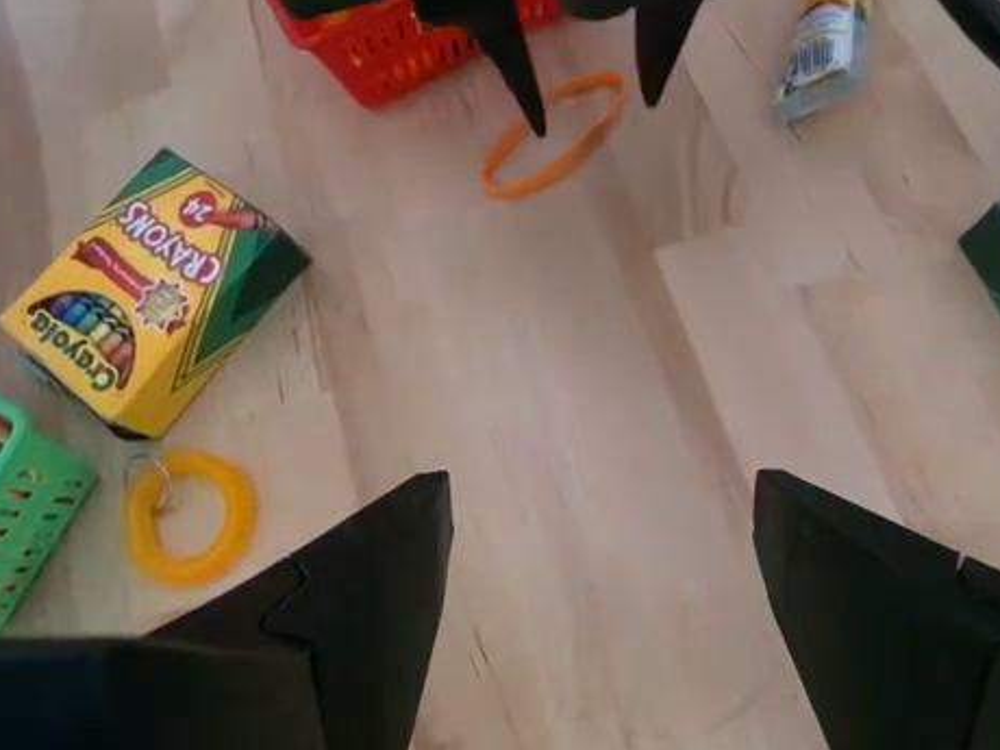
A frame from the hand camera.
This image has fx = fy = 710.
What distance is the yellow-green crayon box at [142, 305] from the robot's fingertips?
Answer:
23.5 cm
